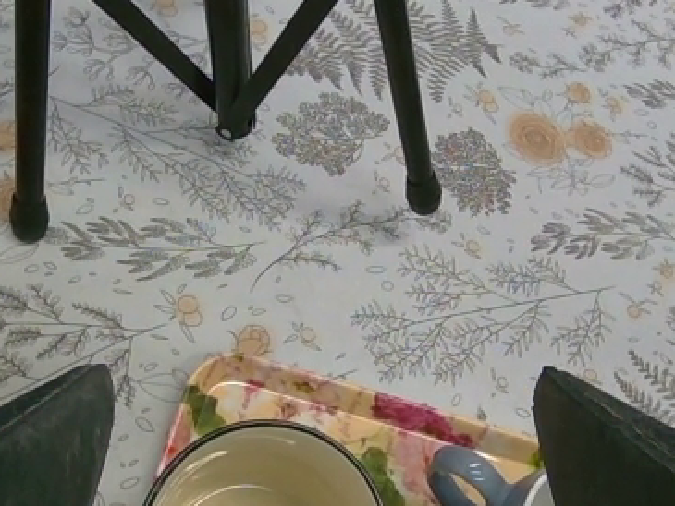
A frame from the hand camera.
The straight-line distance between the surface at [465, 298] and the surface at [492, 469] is 13.6 centimeters.
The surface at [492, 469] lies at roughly 29.4 centimeters from the camera.
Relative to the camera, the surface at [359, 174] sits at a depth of 43.3 centimeters.
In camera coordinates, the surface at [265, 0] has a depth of 47.5 centimeters.
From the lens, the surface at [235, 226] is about 39.8 centimeters away.
